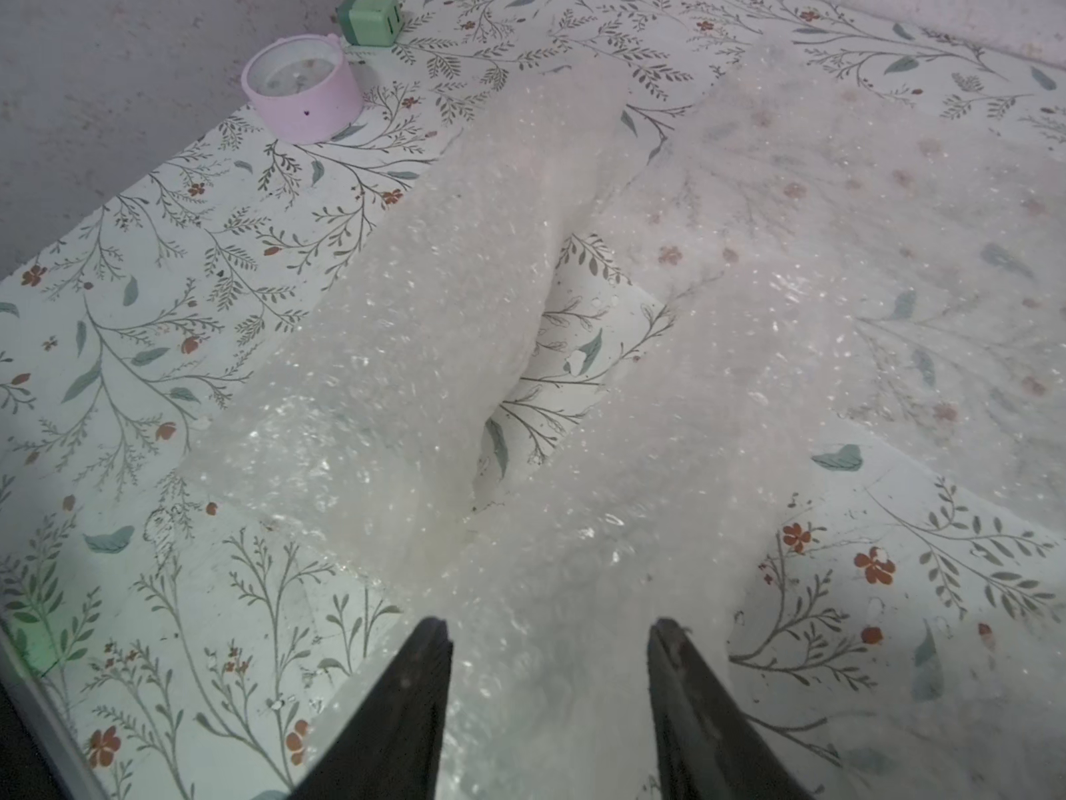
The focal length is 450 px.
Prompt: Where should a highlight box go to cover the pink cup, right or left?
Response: left

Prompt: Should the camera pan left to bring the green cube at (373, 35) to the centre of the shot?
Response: yes

